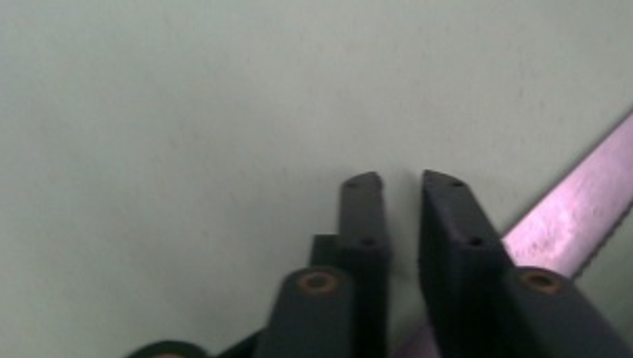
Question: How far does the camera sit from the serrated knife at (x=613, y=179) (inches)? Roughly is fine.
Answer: It's about 4 in away.

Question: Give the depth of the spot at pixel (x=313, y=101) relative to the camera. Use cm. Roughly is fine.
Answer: It's about 12 cm away.

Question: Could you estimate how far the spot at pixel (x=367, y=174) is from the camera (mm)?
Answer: Estimated at 114 mm.

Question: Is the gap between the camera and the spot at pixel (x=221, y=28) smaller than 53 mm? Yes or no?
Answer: no

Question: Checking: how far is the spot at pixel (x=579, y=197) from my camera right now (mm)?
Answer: I'd say 106 mm.

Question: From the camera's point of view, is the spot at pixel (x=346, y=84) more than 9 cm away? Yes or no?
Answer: yes

